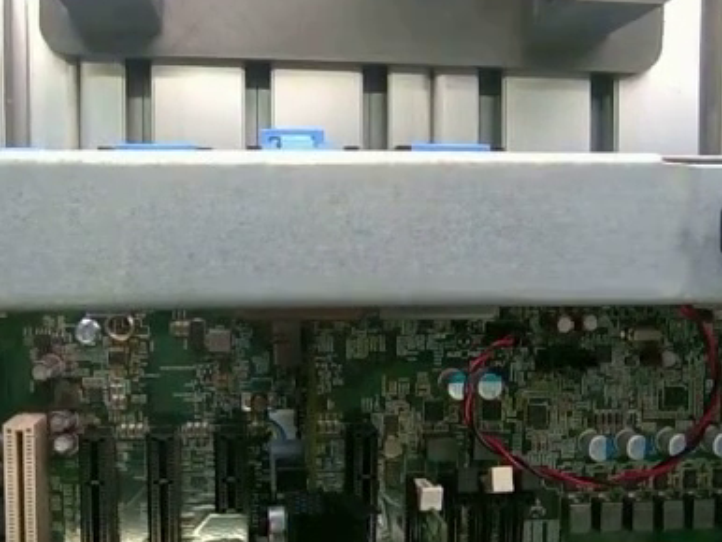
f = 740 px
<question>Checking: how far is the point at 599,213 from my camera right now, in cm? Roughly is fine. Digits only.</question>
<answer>8</answer>
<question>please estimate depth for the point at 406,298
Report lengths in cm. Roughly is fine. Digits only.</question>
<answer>8</answer>
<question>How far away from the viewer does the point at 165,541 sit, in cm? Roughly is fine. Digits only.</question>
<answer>22</answer>
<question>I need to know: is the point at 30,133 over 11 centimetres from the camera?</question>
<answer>Yes.</answer>
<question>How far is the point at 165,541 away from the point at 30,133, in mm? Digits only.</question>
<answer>139</answer>
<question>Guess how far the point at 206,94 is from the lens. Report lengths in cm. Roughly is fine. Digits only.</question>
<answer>24</answer>
